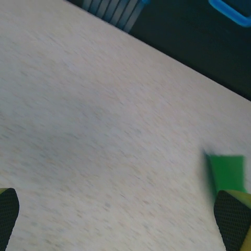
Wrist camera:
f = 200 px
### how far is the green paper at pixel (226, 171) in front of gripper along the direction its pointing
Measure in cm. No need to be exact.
23 cm along the approach axis.

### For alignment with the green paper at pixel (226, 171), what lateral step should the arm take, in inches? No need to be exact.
About 8 in right, I think.

